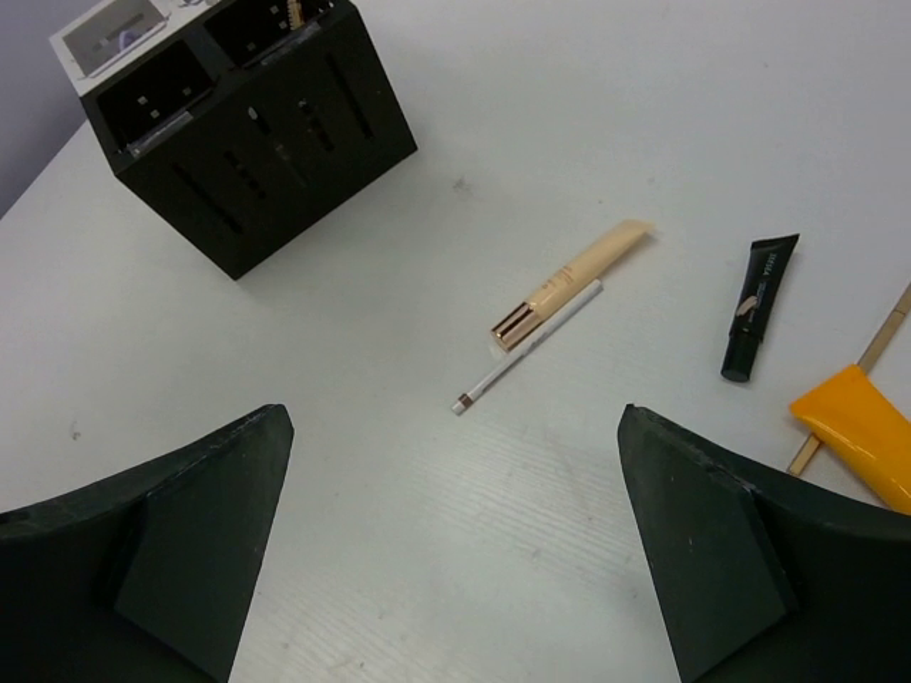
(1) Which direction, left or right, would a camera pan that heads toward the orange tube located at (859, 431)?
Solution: Right.
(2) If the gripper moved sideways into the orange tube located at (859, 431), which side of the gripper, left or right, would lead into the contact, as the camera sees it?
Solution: Right.
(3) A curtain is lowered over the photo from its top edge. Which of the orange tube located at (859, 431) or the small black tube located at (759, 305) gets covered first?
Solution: The small black tube.
